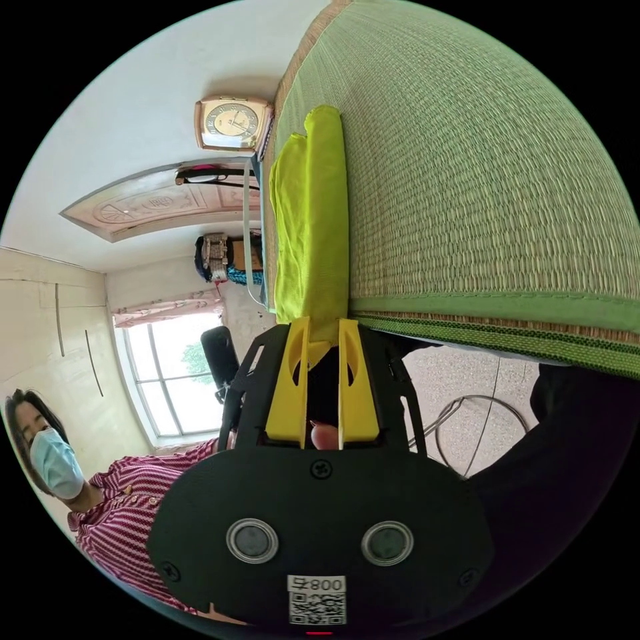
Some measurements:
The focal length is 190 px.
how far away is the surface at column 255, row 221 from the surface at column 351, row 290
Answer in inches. approx. 77.5 inches
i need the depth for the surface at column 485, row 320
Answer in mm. approx. 77 millimeters
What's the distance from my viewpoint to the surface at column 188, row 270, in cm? approx. 221.7 centimeters
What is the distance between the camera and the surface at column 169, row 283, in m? approx. 2.115 meters
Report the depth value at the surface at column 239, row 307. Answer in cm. approx. 258.2 centimeters
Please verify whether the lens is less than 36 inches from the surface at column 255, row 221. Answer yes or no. no
